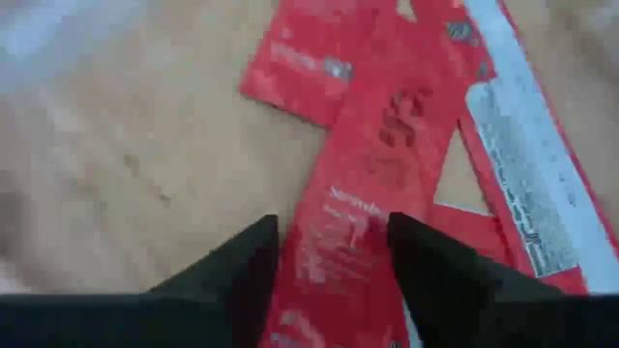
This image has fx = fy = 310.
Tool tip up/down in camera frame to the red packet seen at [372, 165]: Up
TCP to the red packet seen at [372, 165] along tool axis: 0.5 inches
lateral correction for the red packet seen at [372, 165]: 0.5 inches to the right
